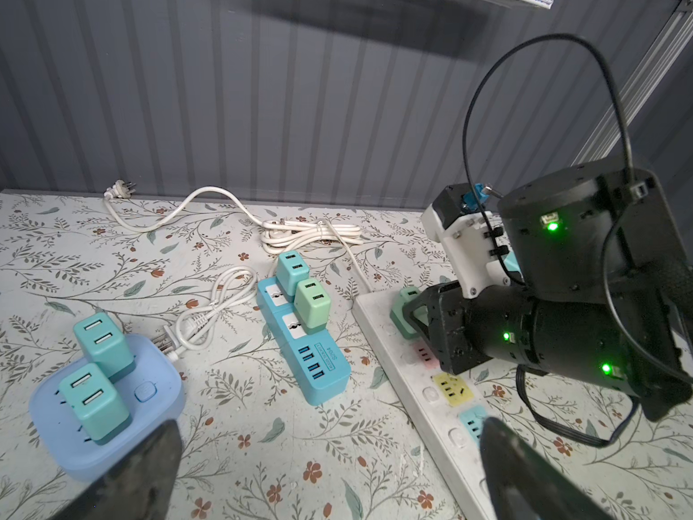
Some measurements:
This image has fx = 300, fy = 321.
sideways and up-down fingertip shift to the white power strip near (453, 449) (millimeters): right 117 and down 182
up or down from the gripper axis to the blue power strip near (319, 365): down
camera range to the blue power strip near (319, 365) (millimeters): 320
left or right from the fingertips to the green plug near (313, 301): left
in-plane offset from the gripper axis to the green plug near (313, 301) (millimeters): left 15 and down 91
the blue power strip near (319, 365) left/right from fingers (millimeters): left 9
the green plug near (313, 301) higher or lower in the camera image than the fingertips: higher
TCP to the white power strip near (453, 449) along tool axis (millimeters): 115
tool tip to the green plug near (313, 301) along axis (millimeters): 209
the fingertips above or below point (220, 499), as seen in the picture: above
